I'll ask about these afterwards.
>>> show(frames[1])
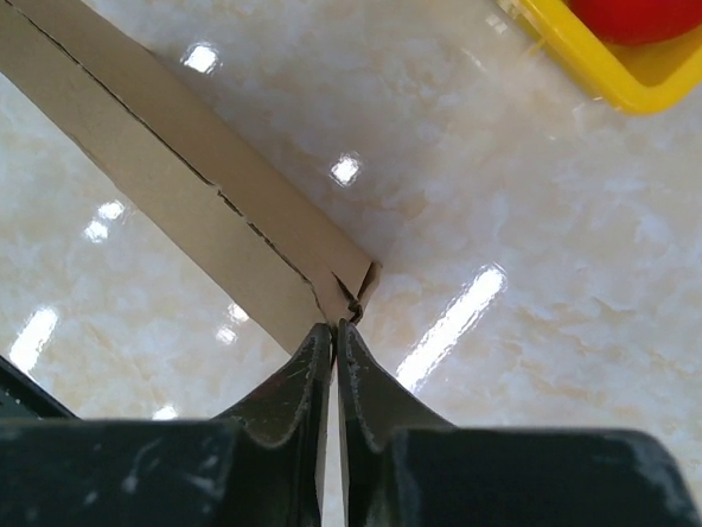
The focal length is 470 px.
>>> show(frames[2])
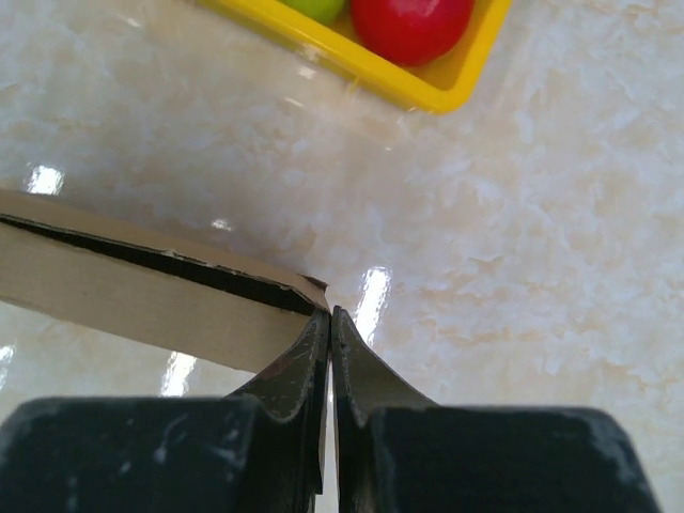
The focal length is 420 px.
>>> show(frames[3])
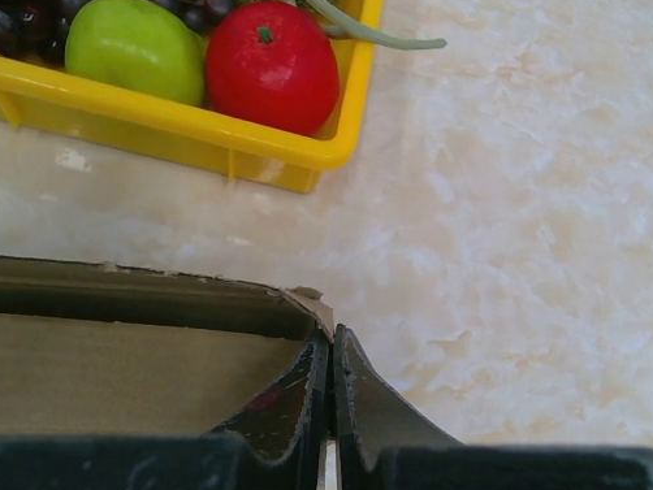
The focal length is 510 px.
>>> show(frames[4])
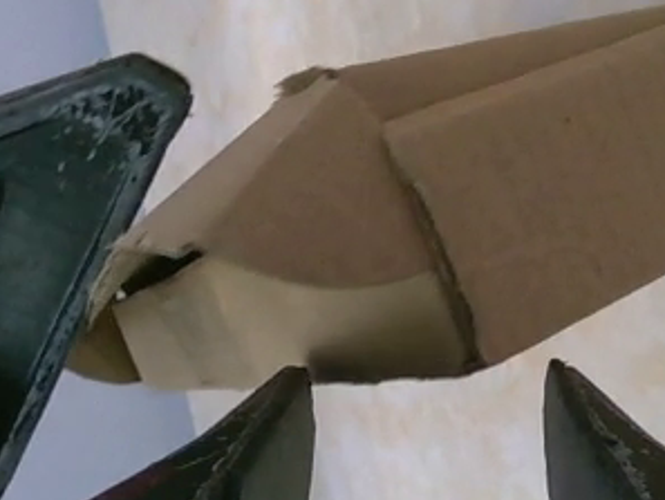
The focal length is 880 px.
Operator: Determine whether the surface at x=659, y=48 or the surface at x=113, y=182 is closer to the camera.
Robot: surface at x=659, y=48
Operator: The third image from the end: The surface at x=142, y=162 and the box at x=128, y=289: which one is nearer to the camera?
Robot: box at x=128, y=289
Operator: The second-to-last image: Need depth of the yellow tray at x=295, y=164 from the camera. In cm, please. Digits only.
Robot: 26.8
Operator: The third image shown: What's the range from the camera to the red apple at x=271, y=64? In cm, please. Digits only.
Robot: 27.2
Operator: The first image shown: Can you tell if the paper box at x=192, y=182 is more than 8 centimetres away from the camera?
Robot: yes
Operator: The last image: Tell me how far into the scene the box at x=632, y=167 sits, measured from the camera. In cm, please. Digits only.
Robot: 11.8
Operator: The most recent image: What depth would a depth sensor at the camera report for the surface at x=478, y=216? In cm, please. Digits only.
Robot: 10.7
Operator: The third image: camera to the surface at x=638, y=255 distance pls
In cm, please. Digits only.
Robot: 34.6
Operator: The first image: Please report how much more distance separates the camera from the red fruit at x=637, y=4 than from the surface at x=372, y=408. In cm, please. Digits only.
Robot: 12.8
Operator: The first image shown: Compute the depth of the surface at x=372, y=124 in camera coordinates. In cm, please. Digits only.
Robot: 28.6
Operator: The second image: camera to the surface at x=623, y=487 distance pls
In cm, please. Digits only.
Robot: 3.0
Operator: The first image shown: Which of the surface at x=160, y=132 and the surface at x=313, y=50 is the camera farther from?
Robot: surface at x=313, y=50
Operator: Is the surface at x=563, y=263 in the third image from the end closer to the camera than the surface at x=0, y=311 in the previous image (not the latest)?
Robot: no
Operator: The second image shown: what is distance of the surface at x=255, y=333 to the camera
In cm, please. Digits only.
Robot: 15.9
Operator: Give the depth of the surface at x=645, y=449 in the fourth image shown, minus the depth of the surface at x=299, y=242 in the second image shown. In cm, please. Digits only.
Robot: -19.7
